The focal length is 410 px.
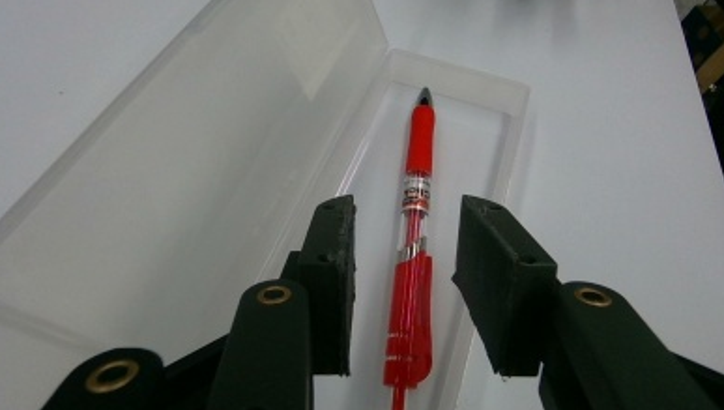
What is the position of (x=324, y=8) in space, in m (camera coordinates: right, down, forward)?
(-0.015, -0.081, 0.166)

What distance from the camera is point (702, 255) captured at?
0.170 metres

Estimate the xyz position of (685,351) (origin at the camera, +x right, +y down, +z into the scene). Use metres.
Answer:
(0.123, 0.056, 0.151)

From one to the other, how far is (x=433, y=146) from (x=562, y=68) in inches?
3.86

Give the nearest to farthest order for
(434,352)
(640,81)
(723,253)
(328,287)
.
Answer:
1. (328,287)
2. (434,352)
3. (723,253)
4. (640,81)

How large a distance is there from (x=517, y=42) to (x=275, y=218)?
179mm

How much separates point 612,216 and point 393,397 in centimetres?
12.6

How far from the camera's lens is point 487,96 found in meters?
0.215

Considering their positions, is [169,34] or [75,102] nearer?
[75,102]

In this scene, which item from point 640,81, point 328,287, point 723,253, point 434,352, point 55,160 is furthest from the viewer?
point 640,81

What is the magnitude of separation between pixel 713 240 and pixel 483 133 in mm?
111

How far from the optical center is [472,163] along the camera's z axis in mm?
194

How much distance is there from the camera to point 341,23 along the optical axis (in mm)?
177

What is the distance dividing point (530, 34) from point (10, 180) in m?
0.282

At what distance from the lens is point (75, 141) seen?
19.7cm

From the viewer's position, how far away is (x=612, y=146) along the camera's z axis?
19.9 centimetres

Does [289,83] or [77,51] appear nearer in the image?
[289,83]

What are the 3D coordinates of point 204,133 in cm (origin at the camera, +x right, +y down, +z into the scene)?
(-4.8, -2.2, 12.5)

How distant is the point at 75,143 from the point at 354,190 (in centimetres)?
13.6

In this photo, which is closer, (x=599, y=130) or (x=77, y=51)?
(x=599, y=130)

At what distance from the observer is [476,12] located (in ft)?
0.830

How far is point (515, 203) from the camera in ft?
0.599

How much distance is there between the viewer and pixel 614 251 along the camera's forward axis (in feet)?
0.561
